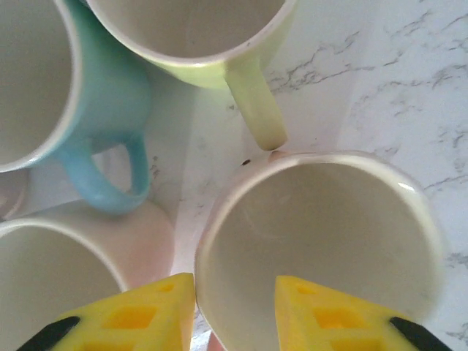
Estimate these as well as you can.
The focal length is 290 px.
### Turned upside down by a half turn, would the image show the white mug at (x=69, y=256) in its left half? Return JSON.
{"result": "no"}

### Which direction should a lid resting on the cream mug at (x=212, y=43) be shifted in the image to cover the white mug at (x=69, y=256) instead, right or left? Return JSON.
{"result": "left"}

